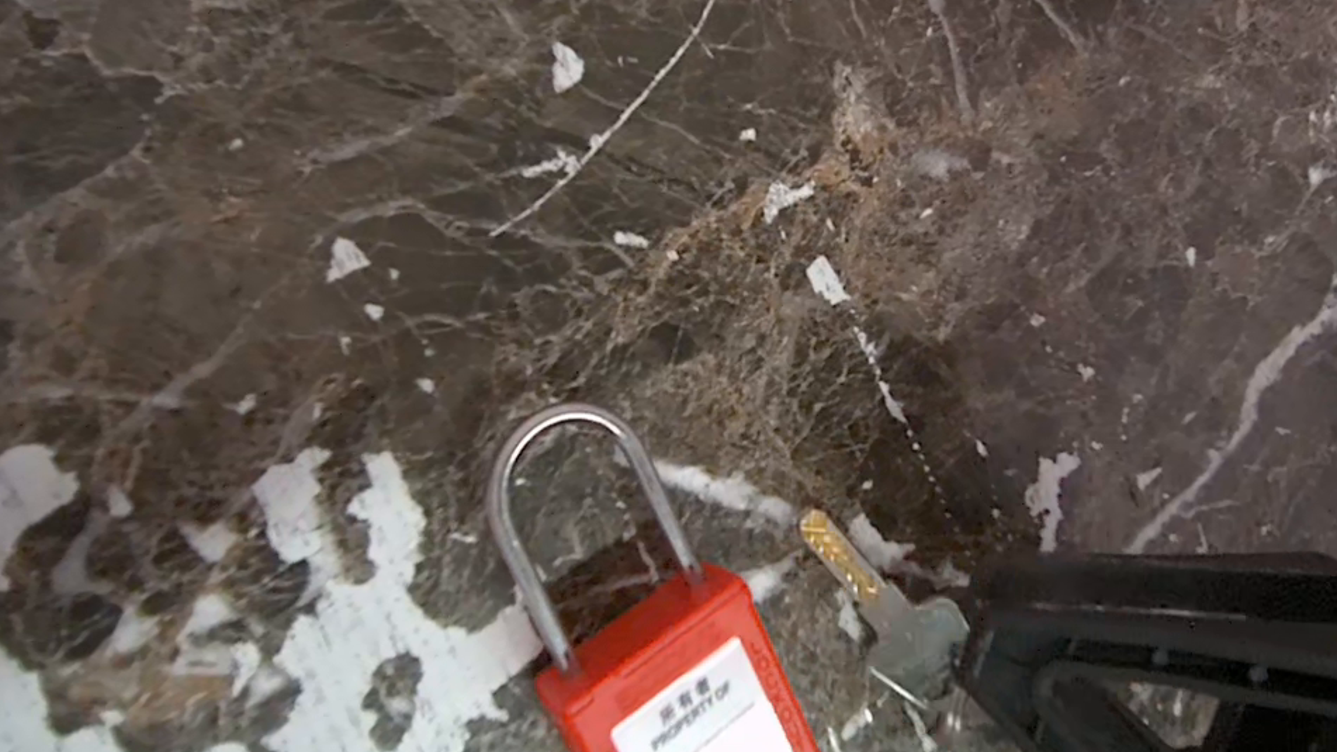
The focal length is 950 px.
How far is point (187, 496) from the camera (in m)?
0.149
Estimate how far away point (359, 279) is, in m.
0.162
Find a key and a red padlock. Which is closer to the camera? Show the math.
Key: at (914, 630), depth ≈ 21.4 cm
Red padlock: at (671, 700), depth ≈ 16.6 cm
Compare the depths: 16.6 < 21.4
Closer to the camera: red padlock
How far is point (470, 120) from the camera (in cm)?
17.2
